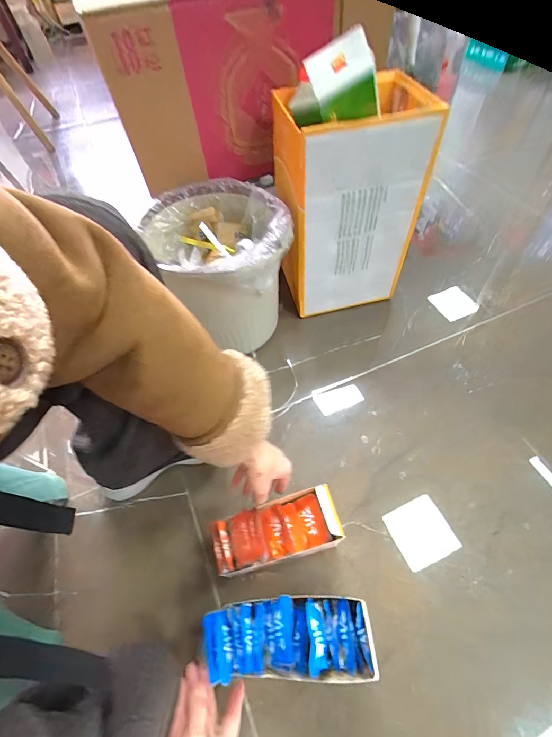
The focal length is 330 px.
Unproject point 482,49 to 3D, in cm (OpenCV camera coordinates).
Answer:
(74.3, -115.0, 119.7)

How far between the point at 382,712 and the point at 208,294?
64.5 centimetres

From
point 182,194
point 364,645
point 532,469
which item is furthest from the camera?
point 182,194

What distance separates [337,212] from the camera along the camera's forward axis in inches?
23.05

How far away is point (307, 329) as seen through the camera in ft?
2.536

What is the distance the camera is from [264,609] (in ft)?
1.386

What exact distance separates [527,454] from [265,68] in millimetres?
810

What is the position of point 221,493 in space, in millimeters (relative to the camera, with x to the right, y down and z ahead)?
(-100, 229, 607)

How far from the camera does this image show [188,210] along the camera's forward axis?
66.4 centimetres

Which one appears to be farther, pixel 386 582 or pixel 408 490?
pixel 408 490

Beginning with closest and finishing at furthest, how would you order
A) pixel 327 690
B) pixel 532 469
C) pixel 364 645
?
pixel 364 645 < pixel 327 690 < pixel 532 469

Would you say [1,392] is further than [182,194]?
No

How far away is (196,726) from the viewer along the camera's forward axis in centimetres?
34.7

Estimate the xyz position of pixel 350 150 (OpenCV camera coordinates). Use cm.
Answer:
(11.3, -33.0, 50.4)

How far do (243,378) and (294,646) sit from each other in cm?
34.7

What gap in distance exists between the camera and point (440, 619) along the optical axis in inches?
18.90

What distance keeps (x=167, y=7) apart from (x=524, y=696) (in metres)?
1.071

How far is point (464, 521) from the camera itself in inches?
21.52

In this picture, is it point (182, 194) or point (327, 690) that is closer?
point (327, 690)

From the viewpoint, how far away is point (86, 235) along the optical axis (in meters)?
0.239

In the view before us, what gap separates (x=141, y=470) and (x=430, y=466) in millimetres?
491

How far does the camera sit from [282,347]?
0.758 m

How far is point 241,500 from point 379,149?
61.7cm
